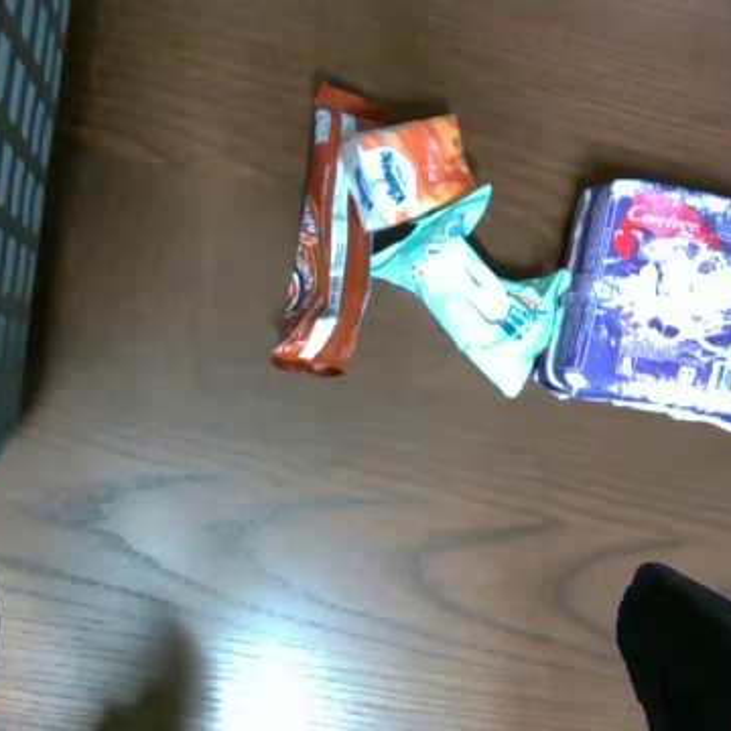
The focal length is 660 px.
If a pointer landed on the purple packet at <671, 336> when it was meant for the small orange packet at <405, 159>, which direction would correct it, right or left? left
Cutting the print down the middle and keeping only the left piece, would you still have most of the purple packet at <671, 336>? no
